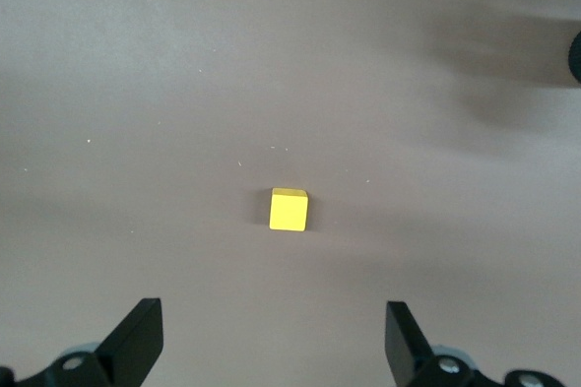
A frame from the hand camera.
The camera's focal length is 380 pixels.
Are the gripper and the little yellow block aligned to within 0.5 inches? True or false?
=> false
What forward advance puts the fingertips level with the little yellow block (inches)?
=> 14.4
